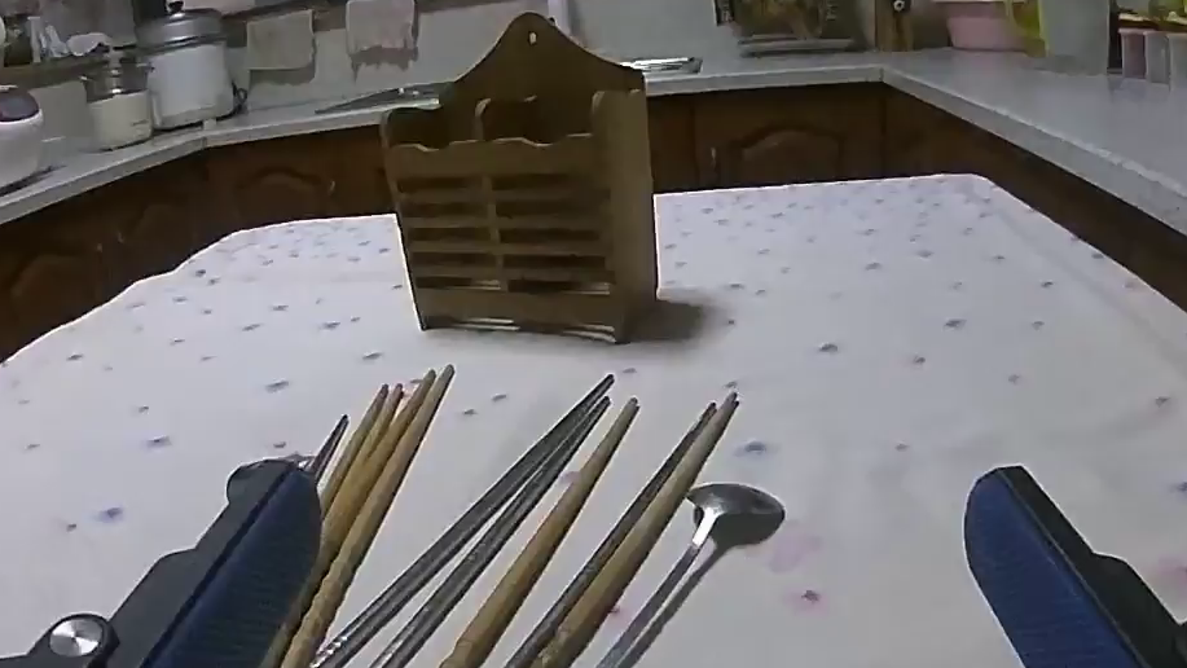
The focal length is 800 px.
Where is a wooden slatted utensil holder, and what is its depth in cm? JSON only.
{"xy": [523, 202], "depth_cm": 43.9}
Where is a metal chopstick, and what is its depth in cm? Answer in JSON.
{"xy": [335, 653], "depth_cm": 21.4}
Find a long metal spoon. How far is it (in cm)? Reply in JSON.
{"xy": [732, 513], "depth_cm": 27.6}
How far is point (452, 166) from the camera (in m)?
0.447
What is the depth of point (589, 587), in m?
0.244
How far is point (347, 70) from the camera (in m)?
2.043
